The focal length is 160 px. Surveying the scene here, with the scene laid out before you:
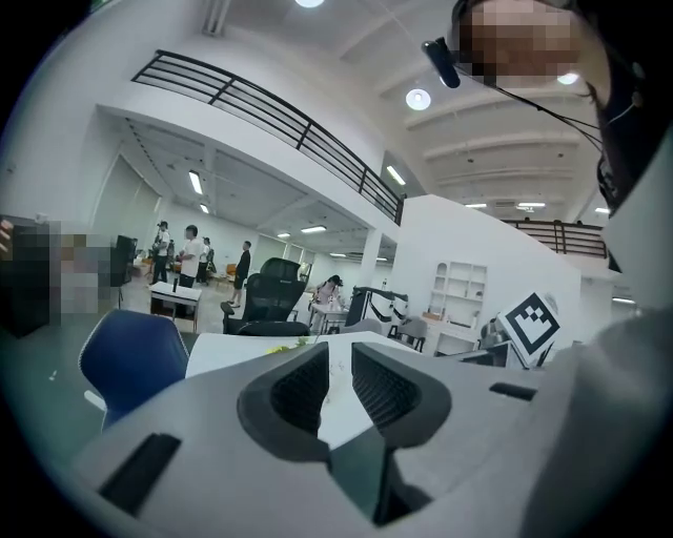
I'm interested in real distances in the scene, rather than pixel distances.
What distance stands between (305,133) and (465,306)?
391.8 cm

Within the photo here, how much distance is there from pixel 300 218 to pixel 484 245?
165.46 inches

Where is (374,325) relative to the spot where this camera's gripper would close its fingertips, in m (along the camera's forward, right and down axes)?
(1.289, 0.334, 0.481)

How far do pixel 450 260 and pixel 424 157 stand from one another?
3.85 meters

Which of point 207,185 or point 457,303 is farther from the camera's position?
point 207,185

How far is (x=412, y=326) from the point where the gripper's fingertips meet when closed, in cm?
218.3

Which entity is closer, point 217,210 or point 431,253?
point 431,253

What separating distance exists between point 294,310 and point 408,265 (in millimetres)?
2471

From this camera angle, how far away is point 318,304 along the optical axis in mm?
2883

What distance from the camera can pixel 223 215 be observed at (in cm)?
431.6

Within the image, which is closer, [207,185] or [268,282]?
[268,282]

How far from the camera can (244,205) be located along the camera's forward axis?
3811 millimetres

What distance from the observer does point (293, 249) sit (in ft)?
17.38

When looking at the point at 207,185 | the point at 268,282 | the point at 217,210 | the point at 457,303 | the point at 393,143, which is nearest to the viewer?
the point at 268,282

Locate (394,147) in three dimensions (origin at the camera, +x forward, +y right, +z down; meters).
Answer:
(3.314, 1.434, -3.033)

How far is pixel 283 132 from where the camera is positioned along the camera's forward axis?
1.87 metres

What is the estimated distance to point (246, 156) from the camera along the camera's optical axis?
62.62 inches

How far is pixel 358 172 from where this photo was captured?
298.4 centimetres

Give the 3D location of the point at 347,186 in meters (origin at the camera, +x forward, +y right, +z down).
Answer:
(2.562, 0.167, -1.405)

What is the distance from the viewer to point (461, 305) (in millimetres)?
2321

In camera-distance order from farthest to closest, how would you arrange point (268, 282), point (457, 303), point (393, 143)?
1. point (393, 143)
2. point (457, 303)
3. point (268, 282)

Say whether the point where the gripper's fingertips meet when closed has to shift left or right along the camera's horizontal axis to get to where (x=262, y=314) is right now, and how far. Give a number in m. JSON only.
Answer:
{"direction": "left", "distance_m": 0.587}

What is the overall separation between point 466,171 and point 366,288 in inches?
212.15

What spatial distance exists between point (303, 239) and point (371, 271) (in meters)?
2.87

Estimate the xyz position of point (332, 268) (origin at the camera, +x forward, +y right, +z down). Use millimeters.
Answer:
(6209, -199, 33)

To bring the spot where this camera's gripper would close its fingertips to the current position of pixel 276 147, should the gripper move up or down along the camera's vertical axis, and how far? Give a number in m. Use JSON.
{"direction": "up", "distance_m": 1.644}

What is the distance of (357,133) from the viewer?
283.6cm
